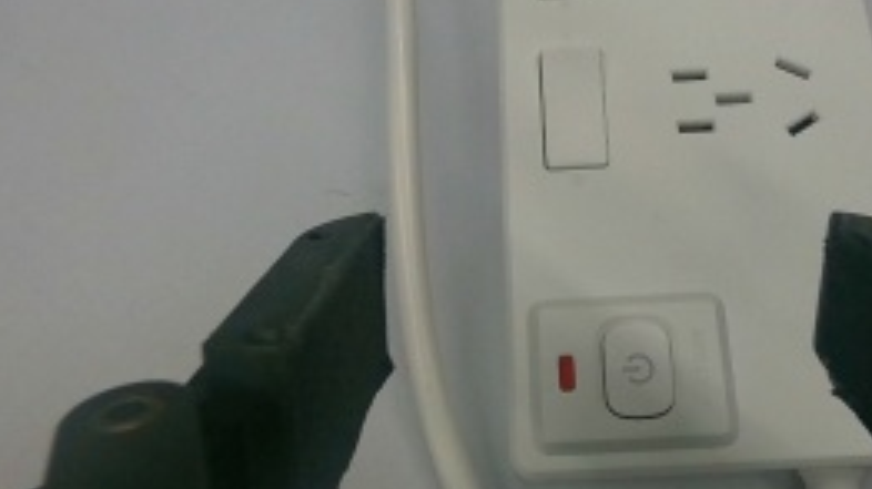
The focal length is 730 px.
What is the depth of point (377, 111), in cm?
19.1
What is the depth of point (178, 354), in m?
0.171
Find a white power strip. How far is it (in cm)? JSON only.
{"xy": [697, 124], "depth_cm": 15.7}
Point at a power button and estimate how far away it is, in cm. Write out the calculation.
Pixel: (640, 384)
Edges: (639, 321), (639, 417)
Size in the image = 417 - 321 = 96 px
Actual size ≈ 1.8 cm
Distance = focal length × actual size / size in the image = 730 × 1.8 / 96 = 13.7 cm
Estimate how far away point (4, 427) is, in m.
0.167
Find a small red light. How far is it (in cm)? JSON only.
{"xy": [567, 360], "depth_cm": 13.9}
